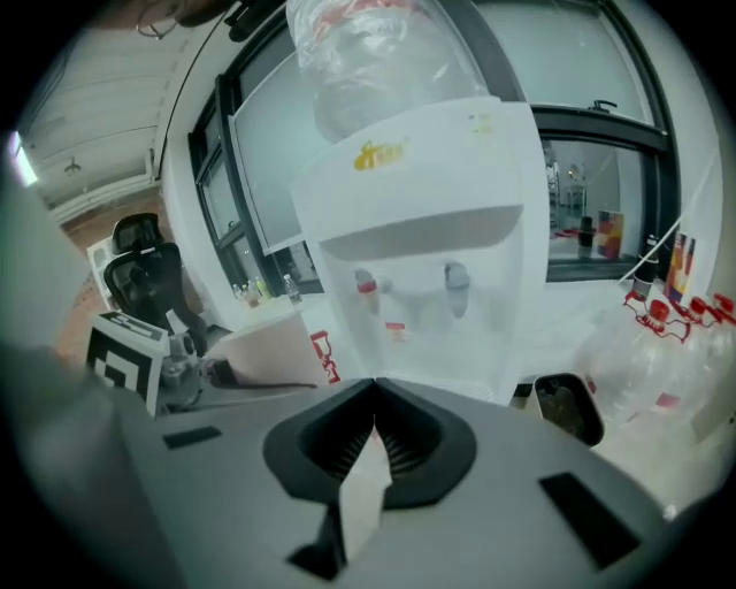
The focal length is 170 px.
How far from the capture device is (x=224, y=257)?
63.89 inches

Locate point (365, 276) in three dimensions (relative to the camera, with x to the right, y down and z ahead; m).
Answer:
(-0.009, -0.021, 0.207)

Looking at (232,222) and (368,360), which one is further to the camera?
(232,222)

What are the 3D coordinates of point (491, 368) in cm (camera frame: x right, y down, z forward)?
(18.4, 11.6, 22.6)

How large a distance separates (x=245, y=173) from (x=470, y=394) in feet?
5.820

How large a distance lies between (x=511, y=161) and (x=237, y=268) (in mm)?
2289

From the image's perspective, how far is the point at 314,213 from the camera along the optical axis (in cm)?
20.8

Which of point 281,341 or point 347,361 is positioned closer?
point 281,341

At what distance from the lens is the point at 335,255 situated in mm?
245

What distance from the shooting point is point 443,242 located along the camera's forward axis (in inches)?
7.18

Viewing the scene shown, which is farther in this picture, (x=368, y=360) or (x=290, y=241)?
(x=290, y=241)

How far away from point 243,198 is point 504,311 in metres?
1.660

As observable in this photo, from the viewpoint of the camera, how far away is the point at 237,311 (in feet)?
5.021

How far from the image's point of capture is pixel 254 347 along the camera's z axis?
0.383 ft

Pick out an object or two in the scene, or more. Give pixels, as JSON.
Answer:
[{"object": "water dispenser", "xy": [419, 217]}]

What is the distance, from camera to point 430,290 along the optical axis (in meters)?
0.225

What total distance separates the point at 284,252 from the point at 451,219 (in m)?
1.423

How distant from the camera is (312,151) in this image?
760mm
